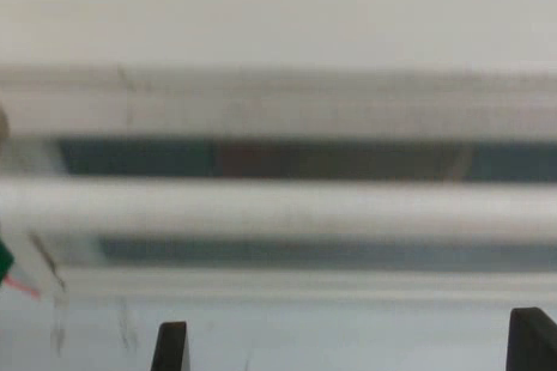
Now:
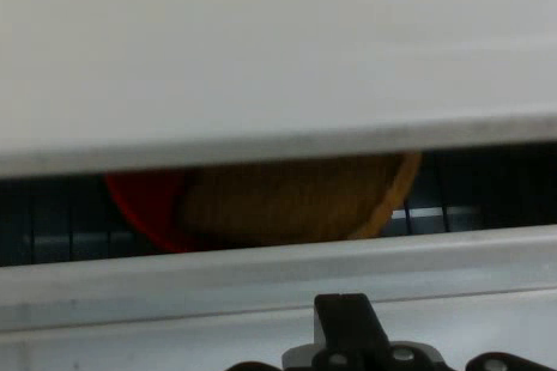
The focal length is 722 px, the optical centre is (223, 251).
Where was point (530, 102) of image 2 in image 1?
out of view
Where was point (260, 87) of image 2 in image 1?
[385, 55]
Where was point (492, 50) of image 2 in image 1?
[536, 44]
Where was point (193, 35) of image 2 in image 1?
[344, 20]
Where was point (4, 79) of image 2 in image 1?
[223, 39]
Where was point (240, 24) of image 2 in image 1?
[374, 16]
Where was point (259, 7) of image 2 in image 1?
[387, 6]
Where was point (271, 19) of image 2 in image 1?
[394, 14]
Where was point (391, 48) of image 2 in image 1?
[471, 37]
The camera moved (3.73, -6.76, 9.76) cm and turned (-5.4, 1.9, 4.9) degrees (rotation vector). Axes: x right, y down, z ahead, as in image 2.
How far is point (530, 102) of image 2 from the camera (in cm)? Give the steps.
In image 1: out of view, so can't triangulate
Estimated depth ≈ 18.8 cm
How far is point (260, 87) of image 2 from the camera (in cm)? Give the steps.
In image 1: (385, 55)
Lens distortion: small
With the camera's turn undone = (385, 55) rotated by (5.4, -1.9, -4.9) degrees = (344, -31)
Disparity in y = -31 - 87 = -118 px
Pixels from centre = -31 - 251 = -282 px
Depth = (focal length · move down - pixels from centre · move ahead) / disparity = (722 · (-6.76) - (-282) · 9.76) / (-118) = (-4880.72 - (-2752.32)) / (-118) = -2128.4 / (-118) = 18.0 cm
